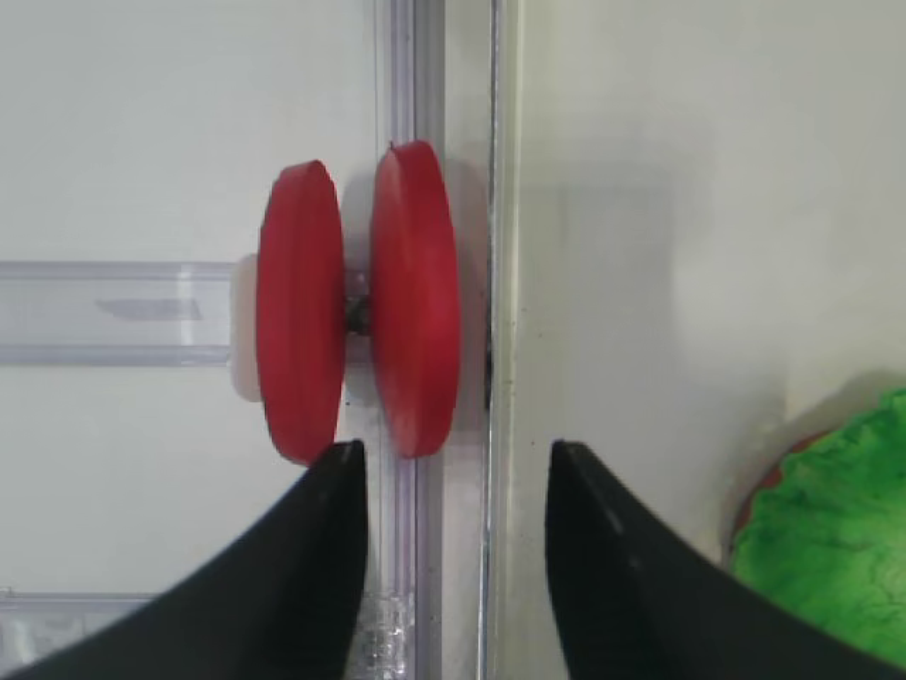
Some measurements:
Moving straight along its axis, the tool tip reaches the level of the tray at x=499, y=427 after 10.1 centimeters.
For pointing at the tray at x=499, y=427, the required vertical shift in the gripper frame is down.
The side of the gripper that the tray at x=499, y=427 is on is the right.
